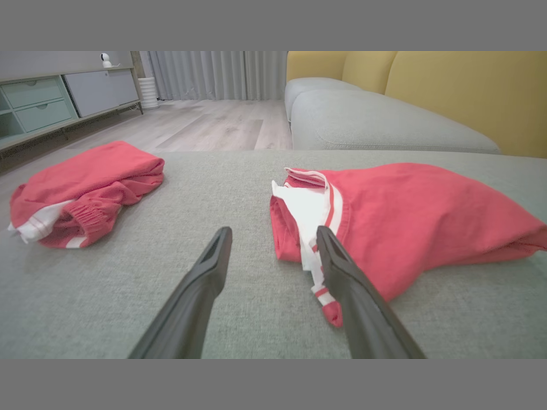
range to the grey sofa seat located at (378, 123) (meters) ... 0.65
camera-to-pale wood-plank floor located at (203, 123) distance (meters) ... 2.11
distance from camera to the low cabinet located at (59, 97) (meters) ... 1.51
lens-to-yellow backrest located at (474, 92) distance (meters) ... 0.74
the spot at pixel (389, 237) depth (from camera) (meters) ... 0.16
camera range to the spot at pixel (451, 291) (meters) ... 0.15
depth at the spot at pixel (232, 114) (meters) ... 2.50
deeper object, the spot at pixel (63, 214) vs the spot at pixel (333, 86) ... spot at pixel (333, 86)
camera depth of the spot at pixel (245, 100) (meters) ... 3.34
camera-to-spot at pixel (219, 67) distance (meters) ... 3.18
